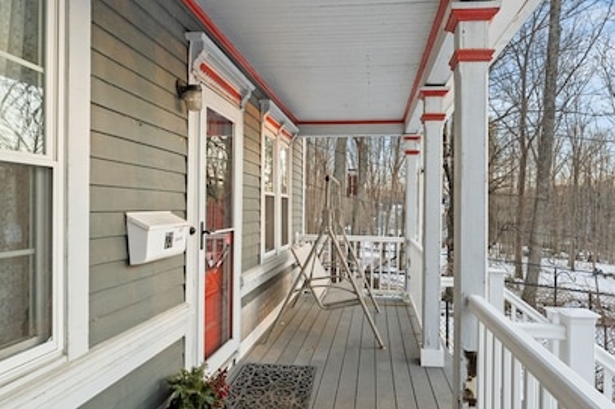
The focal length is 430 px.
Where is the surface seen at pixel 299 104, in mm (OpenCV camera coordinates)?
(-82, -1209, 5305)

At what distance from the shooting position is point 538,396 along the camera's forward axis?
129 centimetres

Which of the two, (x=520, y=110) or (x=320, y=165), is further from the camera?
(x=320, y=165)

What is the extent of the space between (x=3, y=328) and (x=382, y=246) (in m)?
5.61

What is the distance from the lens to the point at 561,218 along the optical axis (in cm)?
827

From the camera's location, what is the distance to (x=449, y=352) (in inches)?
154

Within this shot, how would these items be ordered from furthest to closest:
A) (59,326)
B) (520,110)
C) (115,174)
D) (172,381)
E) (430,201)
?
(520,110)
(430,201)
(172,381)
(115,174)
(59,326)

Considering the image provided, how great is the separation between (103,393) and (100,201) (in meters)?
0.81

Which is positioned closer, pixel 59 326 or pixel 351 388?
pixel 59 326

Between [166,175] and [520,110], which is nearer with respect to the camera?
[166,175]

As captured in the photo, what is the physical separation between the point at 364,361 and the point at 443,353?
71 centimetres

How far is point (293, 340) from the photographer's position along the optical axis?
14.1ft

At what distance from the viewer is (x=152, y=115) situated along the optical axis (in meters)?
2.31

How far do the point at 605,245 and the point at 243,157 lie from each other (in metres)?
7.32

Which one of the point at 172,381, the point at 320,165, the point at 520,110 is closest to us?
the point at 172,381

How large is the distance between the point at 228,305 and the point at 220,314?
0.45ft

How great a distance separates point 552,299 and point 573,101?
4170mm

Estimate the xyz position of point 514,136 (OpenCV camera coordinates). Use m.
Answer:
(4.37, -1.42, 8.72)

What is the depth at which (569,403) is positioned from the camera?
1031 mm

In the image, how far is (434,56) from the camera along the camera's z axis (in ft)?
9.53

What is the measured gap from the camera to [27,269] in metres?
1.52

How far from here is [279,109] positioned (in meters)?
5.22

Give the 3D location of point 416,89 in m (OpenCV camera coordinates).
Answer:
(1.08, -1.11, 4.15)
